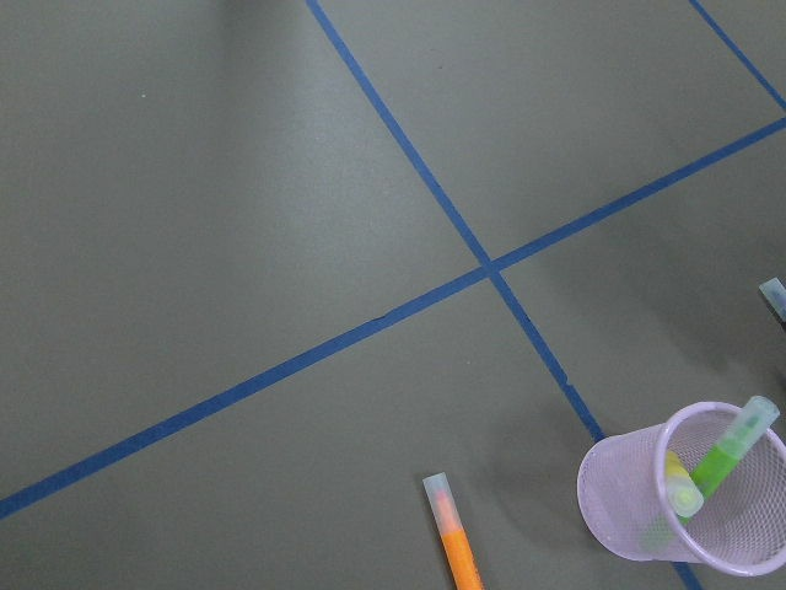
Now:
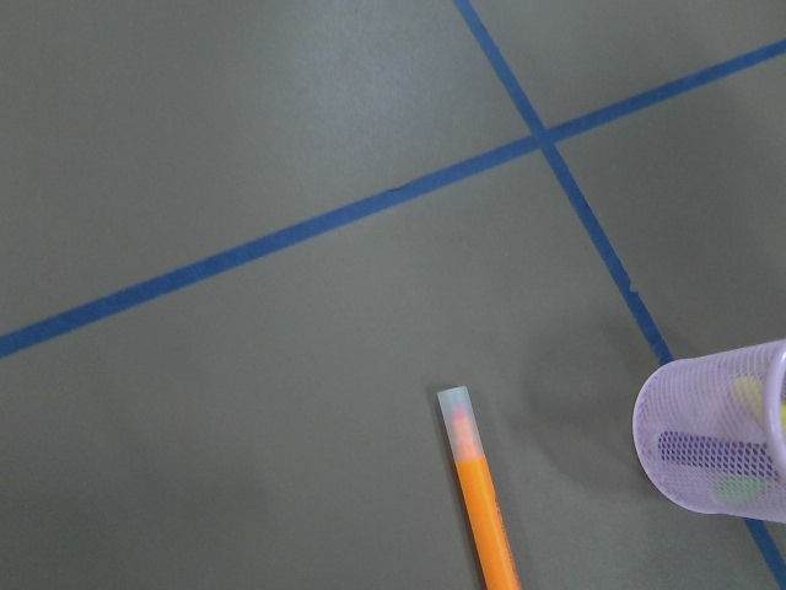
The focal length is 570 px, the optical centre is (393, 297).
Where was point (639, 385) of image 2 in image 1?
[579, 460]
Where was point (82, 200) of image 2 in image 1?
[140, 347]
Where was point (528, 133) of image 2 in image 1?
[478, 265]
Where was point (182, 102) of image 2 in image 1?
[212, 264]
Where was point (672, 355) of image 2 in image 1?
[604, 434]
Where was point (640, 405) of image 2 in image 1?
[581, 476]
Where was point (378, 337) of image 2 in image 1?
[374, 437]
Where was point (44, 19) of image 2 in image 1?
[104, 207]
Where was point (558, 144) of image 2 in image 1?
[501, 272]
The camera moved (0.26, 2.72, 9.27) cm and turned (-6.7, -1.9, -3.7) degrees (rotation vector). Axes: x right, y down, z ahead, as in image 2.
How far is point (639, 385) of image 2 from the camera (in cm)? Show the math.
Same point in image 1: (579, 460)
Lens distortion: small
Without the rotation = (579, 460) rotated by (6.7, 1.9, 3.7) degrees = (586, 403)
Shift in x = 586 - 639 = -53 px
Pixels from centre = 586 - 393 = 193 px
Depth = (focal length * move right - pixels from centre * move ahead) / shift = (570 * 0.26 - 193 * 9.27) / (-53) = (148.2 - 1789.11) / (-53) = -1640.91 / (-53) = 31.0 cm
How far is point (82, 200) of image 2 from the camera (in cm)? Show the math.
Same point in image 1: (140, 347)
Lens distortion: small
Without the rotation = (140, 347) rotated by (6.7, 1.9, 3.7) degrees = (162, 264)
Shift in x = 162 - 82 = 80 px
Pixels from centre = 162 - 393 = -231 px
Depth = (focal length * move right - pixels from centre * move ahead) / shift = (570 * 0.26 - (-231) * 9.27) / 80 = (148.2 - (-2141.37)) / 80 = 2289.57 / 80 = 28.6 cm
